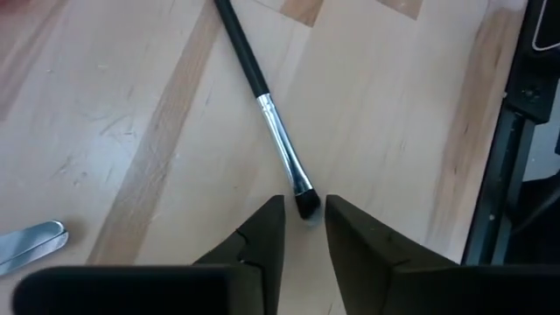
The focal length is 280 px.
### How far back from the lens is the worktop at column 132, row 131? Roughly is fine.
10cm

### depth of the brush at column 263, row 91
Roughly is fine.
11cm

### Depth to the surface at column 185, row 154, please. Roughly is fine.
10cm

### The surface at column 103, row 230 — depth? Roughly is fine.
10cm

